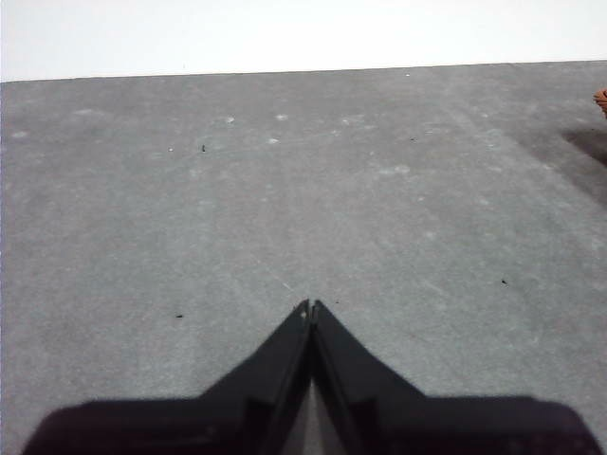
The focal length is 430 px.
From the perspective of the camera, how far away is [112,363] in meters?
0.236

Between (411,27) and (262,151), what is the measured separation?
0.379 metres

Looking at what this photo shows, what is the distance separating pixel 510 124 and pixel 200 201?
0.384m

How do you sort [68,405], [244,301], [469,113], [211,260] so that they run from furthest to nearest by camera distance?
[469,113] > [211,260] > [244,301] > [68,405]

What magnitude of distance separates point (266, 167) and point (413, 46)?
405 mm

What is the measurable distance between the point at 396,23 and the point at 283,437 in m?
0.695

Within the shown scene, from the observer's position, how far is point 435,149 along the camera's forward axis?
466mm

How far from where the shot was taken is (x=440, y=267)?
12.08 inches

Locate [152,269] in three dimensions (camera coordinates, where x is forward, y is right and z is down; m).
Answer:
(0.300, -0.110, 0.029)

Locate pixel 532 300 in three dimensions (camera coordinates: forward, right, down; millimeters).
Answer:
(282, 144, 47)

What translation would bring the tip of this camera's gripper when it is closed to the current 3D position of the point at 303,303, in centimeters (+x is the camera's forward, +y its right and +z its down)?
(0.3, -0.2, -0.3)

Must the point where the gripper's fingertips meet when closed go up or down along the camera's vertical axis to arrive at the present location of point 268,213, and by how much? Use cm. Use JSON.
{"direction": "up", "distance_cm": 3.9}

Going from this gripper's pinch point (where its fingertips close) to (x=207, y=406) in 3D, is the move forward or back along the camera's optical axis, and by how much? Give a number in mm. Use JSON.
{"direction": "back", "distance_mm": 76}

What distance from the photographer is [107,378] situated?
0.751 ft

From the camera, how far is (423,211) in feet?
1.197

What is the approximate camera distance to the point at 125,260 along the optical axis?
1.006ft

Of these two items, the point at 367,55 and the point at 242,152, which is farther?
the point at 367,55

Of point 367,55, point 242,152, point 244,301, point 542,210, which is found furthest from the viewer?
point 367,55

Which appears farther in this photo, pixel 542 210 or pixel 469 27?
pixel 469 27

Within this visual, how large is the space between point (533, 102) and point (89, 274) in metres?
0.577

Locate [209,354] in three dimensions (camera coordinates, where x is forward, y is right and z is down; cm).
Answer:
(24.2, -5.7, 7.1)

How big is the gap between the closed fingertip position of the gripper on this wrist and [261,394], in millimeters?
54

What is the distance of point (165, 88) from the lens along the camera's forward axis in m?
0.606

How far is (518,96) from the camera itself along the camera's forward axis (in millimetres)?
606

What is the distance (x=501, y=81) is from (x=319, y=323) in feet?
2.190

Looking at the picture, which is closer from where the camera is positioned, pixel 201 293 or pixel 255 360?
pixel 255 360

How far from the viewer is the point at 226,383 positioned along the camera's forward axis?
8.4 cm
